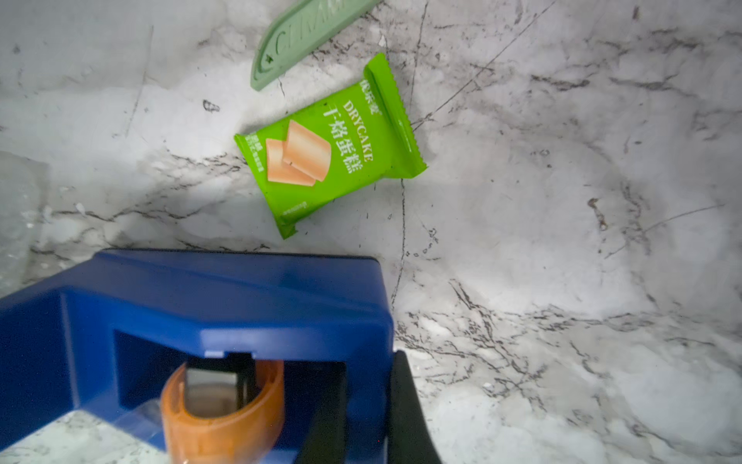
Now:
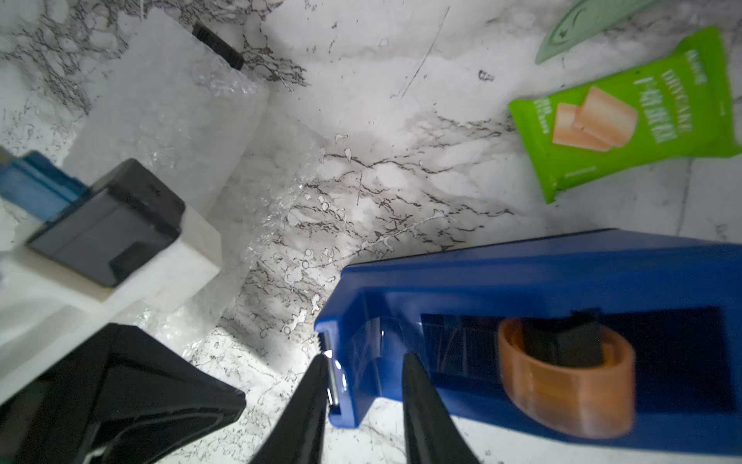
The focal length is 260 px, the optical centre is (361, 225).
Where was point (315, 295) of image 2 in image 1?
hidden
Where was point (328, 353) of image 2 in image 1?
moved
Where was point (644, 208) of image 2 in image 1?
[373, 224]
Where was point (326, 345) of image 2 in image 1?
moved
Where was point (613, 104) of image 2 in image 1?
[310, 138]
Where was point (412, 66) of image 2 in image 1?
[128, 99]
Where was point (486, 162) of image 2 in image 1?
[231, 199]
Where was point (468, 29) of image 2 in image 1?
[180, 53]
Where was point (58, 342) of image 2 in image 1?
out of view
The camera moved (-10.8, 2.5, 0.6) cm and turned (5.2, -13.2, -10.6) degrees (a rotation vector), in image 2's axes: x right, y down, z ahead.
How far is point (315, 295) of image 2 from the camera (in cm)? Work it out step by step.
Match in image 1: hidden, so can't triangulate
Depth by eye ≈ 18.1 cm
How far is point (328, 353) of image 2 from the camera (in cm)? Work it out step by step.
Match in image 1: it moved, so can't triangulate
Depth by eye ≈ 10.3 cm
